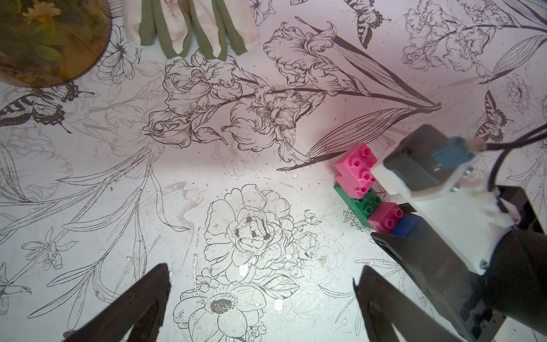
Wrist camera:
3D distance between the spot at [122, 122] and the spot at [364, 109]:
30.0 centimeters
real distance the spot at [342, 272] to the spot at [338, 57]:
26.6 centimeters
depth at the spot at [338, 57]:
26.5 centimeters
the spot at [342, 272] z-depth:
24.0 centimeters
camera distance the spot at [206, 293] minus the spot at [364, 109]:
-5.5 centimeters
